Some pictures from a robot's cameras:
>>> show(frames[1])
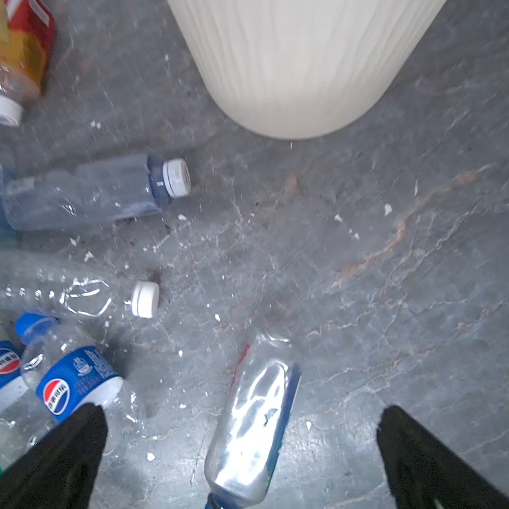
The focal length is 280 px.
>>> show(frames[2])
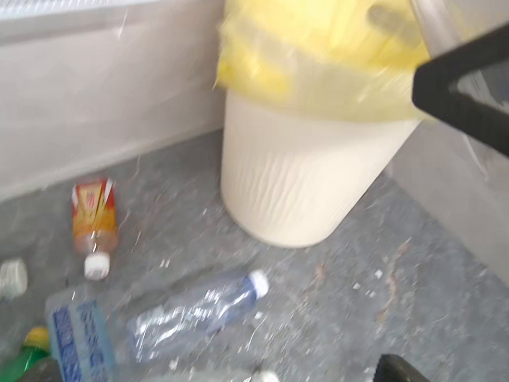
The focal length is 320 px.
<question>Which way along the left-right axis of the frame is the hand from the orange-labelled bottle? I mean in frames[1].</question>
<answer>right</answer>
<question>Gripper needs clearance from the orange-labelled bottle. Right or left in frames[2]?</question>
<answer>right</answer>
